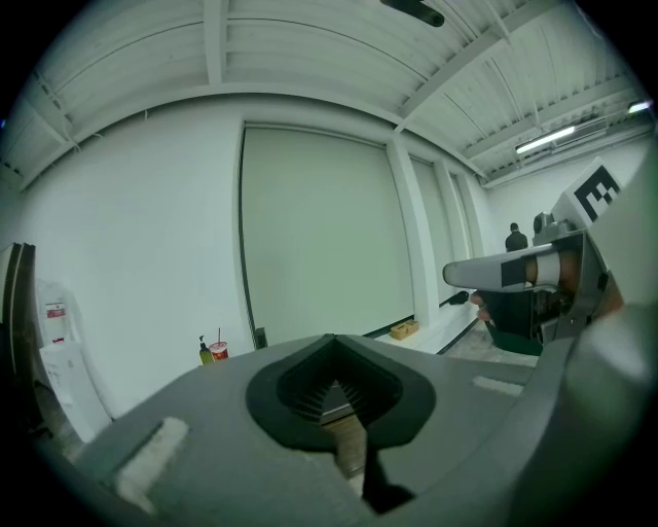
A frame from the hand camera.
Hey, which is nearer the camera, the point at column 379, row 132 or the point at column 325, row 281?
the point at column 325, row 281
How far does the point at column 238, row 326 lie from the point of view of this shot?
76.7 cm
Which one is deeper in the image, the point at column 387, row 163 or the point at column 223, row 300?
the point at column 387, row 163
In this photo, does the point at column 268, row 219 lie less than 50 cm from the point the shot was taken from? Answer yes or no.
no
I need the actual distance from the point at column 379, row 132 to the point at column 419, row 160, not the on-screen one.
84.7 cm
Find the distance between the point at column 419, row 160 and the camera.
176.8 cm
